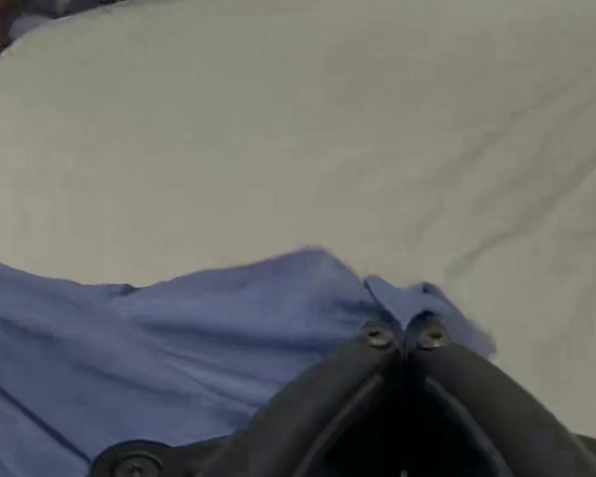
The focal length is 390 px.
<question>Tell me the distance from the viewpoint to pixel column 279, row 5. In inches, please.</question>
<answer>Around 23.3 in</answer>
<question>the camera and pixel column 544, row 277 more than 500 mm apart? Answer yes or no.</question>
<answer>No</answer>
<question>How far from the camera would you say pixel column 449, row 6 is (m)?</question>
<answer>Around 0.455 m</answer>
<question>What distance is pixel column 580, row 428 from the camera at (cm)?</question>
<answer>Around 17.6 cm</answer>
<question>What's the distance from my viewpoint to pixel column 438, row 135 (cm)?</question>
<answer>Around 32.5 cm</answer>
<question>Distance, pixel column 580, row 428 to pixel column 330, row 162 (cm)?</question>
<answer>Around 28.6 cm</answer>
